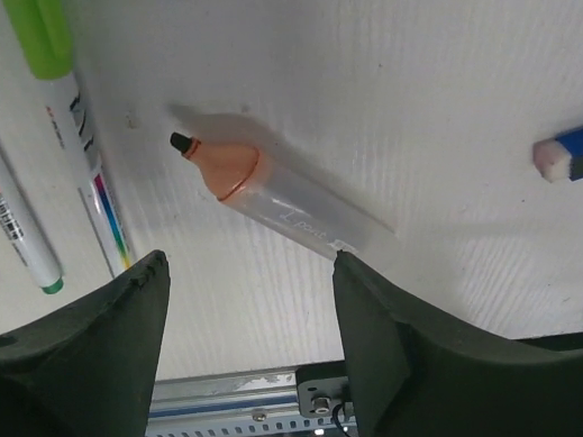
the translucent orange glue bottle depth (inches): 6
